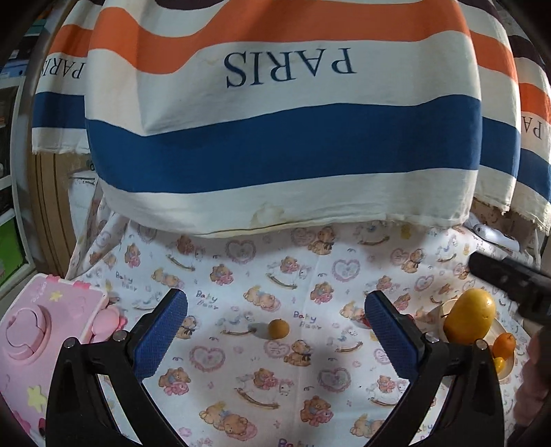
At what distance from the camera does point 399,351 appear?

6.5 cm

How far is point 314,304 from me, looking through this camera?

26.6 cm

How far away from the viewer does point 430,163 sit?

13.1 cm

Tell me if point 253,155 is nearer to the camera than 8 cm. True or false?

false

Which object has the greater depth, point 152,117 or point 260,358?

point 260,358

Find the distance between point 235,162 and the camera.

17.6 cm

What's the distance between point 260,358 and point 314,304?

10.7 cm

